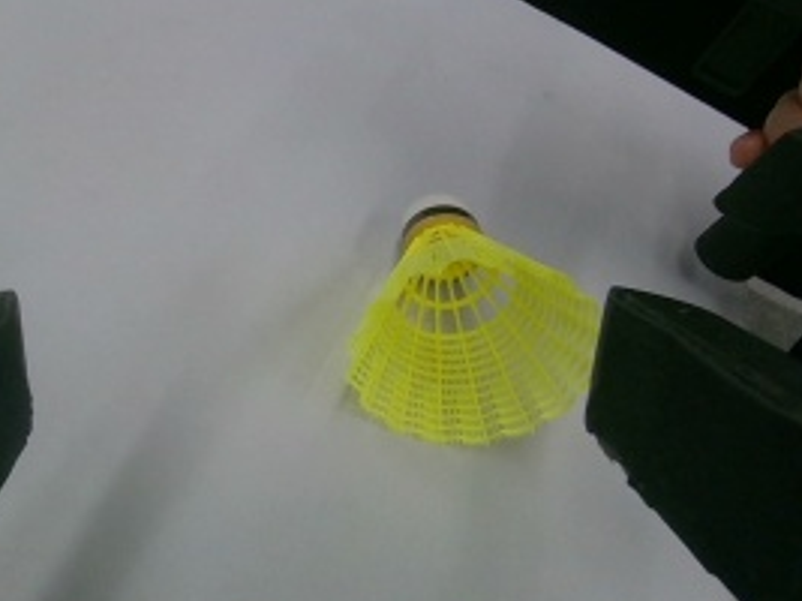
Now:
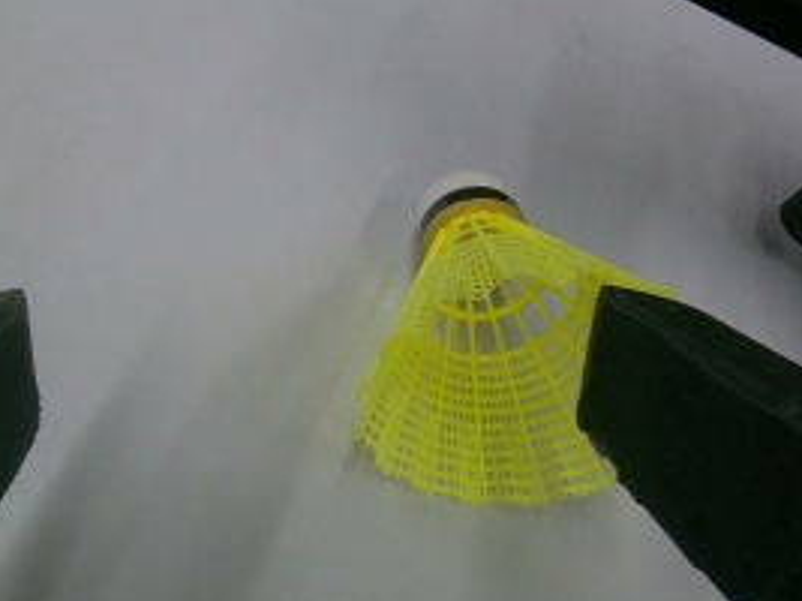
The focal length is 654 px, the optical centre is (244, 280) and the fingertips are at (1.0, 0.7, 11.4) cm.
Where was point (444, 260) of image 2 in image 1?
[417, 260]
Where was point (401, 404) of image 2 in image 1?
[380, 364]
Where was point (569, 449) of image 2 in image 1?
[504, 403]
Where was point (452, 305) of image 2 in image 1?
[423, 295]
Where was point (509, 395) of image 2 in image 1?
[463, 364]
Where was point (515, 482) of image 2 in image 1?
[464, 427]
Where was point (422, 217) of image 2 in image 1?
[403, 227]
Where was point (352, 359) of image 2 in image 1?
[345, 332]
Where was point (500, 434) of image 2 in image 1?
[455, 392]
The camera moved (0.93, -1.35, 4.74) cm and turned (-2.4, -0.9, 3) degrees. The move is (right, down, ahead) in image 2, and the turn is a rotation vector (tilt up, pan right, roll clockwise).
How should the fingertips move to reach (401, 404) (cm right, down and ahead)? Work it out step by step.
Same point in image 1: (380, 364)
Lens distortion: small
With the camera's turn undone = (380, 364) rotated by (2.4, 0.9, -3) degrees = (394, 329)
Shift in y = 329 − 404 = -75 px
Pixels from centre = 329 − 280 = 49 px
Depth = (focal length × move down − pixels from centre × move ahead) ÷ shift = (654 × (-1.35) − 49 × 4.74) ÷ (-75) = (-882.9 − 232.26) ÷ (-75) = -1115.16 ÷ (-75) = 14.9 cm
Right of the camera = (x − centre x) × depth ÷ focal length = (401 − 244) × 14.9 ÷ 654 = 3.6 cm
Down from the camera = (y − centre y) × depth ÷ focal length = (404 − 280) × 14.9 ÷ 654 = 2.8 cm
From the fingertips = (right, down, depth) − fingertips = (3.6, 2.8, 14.9) − (1.0, 0.7, 11.4) = (2.6, 2.1, 3.5) cm
Would closing now pinch that exact spot? no
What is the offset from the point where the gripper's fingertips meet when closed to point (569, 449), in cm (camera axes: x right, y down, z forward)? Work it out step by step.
Same point in image 1: (504, 403)
Lens distortion: small
With the camera's turn undone = (504, 403) rotated by (2.4, 0.9, -3) degrees = (520, 362)
Shift in y = 362 − 449 = -87 px
Pixels from centre = 362 − 280 = 82 px
Depth = (focal length × move down − pixels from centre × move ahead) ÷ shift = (654 × (-1.35) − 82 × 4.74) ÷ (-87) = (-882.9 − 388.68) ÷ (-87) = -1271.58 ÷ (-87) = 14.6 cm
Right of the camera = (x − centre x) × depth ÷ focal length = (569 − 244) × 14.6 ÷ 654 = 7.3 cm
Down from the camera = (y − centre y) × depth ÷ focal length = (449 − 280) × 14.6 ÷ 654 = 3.8 cm
From the fingertips = (right, down, depth) − fingertips = (7.3, 3.8, 14.6) − (1.0, 0.7, 11.4) = (6.3, 3.1, 3.2) cm
Would closing now pinch that exact spot? no
